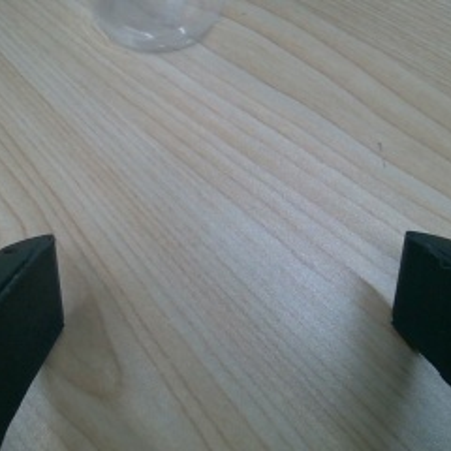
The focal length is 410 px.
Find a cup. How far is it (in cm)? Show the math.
Location: (155, 21)
Opposite edges: (100, 27), (211, 27)
Size in the image = 211 - 100 = 111 px
Physical size ≈ 4.2 cm
Distance from the camera = focal length * physical size / size in the image = 410 * 4.2 / 111 = 15.5 cm
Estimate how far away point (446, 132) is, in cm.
13.1
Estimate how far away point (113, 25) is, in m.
0.15
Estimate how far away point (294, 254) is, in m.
0.11
